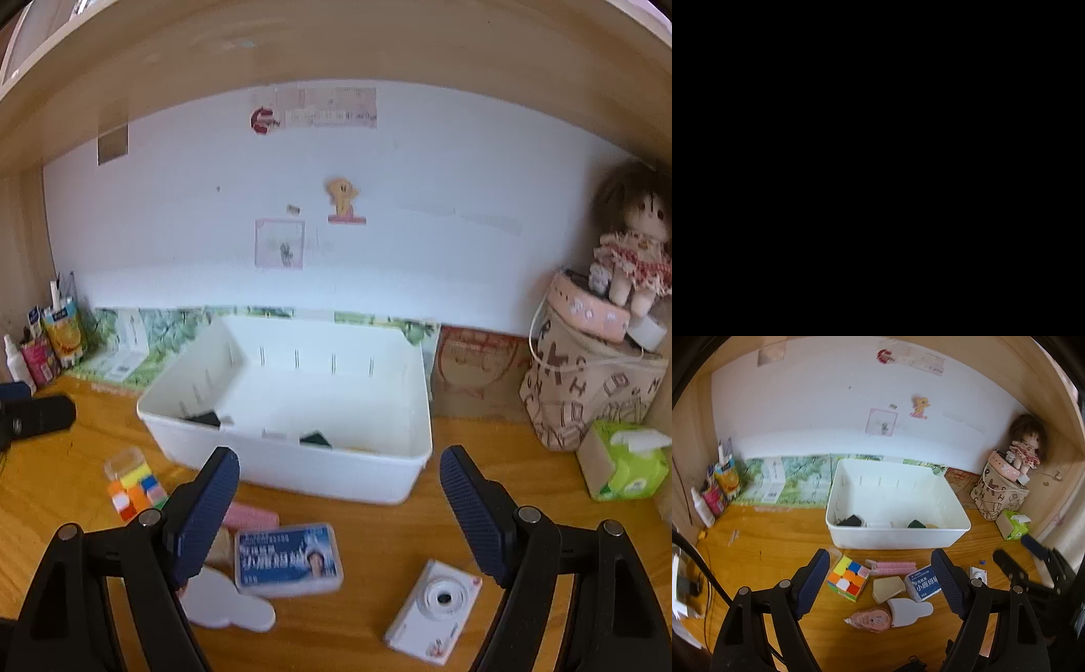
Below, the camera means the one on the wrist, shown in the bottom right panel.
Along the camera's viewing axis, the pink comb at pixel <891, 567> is 30 centimeters out.
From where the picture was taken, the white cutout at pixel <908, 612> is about 23 centimeters away.
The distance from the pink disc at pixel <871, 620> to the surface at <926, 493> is 42 centimeters.
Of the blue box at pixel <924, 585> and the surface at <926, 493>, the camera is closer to the blue box at pixel <924, 585>.
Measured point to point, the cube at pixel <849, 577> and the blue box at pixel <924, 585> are 14 centimeters apart.
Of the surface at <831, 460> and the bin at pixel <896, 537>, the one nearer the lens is the bin at pixel <896, 537>.
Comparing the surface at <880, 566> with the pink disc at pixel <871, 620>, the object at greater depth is the surface at <880, 566>.
